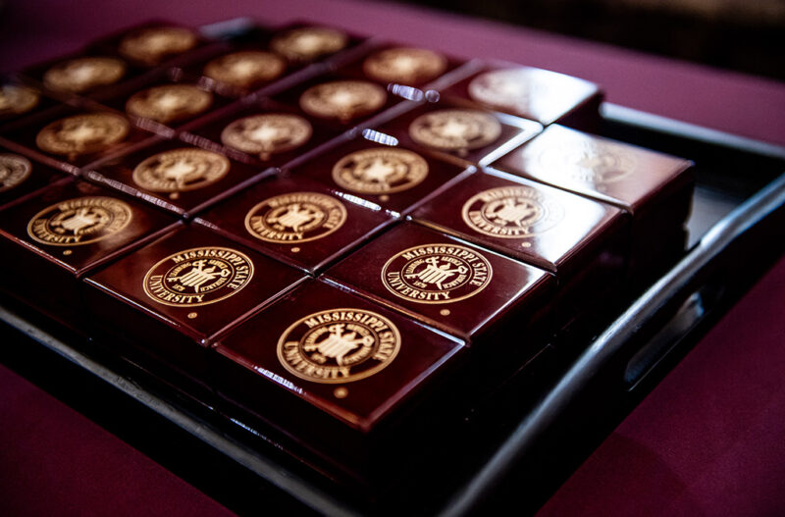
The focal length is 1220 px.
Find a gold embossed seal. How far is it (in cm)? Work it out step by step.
Position in the image: (339, 345)
Opposite edges: (278, 352), (399, 338)
Size in pixels = sqrt((399 - 278)**2 + (352 - 338)**2) = 122 px
Real size ~ 4.3 cm
Depth = focal length * real size / size in pixels = 1220 * 4.3 / 122 = 43.0 cm
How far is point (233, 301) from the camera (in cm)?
45.4
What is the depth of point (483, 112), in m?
0.60
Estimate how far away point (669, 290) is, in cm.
48.4
